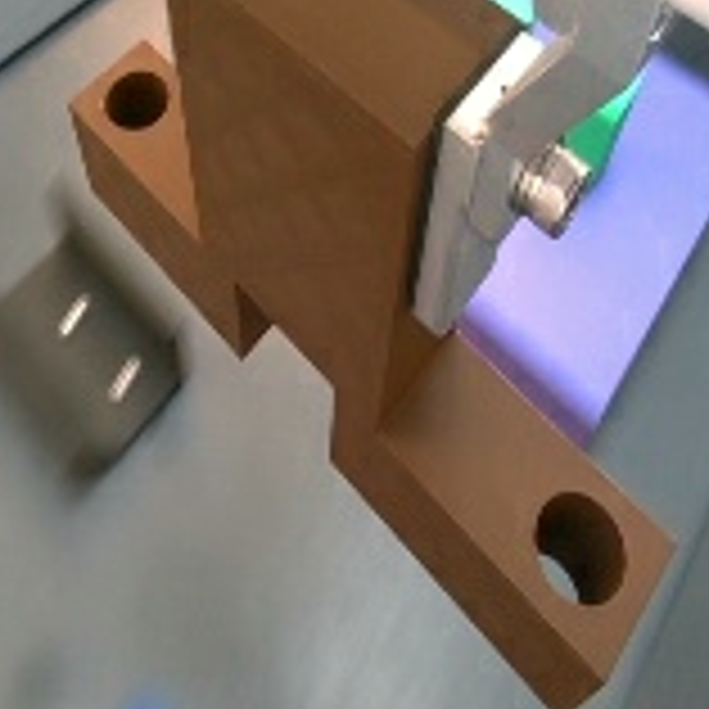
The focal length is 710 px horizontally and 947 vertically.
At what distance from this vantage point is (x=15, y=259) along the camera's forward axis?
17.94 inches

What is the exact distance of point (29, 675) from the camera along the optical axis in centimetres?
35.4

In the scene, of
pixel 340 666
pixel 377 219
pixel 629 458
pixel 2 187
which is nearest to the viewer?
pixel 377 219

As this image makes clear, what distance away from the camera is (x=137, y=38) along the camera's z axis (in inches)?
21.77

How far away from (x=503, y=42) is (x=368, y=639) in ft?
1.011

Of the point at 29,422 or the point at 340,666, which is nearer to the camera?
the point at 340,666

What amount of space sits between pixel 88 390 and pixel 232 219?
29.3cm

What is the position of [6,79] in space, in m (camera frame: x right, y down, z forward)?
(-0.273, -0.162, 0.521)

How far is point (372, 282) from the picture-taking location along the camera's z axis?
13.0 cm

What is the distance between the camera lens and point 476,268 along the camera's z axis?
12.6 cm

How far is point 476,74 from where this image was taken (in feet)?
0.372

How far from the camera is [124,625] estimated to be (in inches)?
14.58

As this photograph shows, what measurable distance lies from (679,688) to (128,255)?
0.370m

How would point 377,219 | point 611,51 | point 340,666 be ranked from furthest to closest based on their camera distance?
point 340,666
point 377,219
point 611,51

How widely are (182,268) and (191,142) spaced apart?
0.052 metres

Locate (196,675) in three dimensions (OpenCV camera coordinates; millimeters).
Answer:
(-82, 125, 365)

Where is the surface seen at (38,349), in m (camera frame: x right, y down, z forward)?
(-0.197, -0.002, 0.422)

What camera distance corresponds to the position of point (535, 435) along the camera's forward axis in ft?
0.555

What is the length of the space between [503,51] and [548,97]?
17 millimetres

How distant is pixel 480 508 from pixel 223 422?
28.5cm

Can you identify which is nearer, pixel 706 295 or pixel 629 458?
pixel 629 458

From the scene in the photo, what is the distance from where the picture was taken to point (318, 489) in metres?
0.414

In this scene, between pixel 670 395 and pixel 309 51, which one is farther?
pixel 670 395
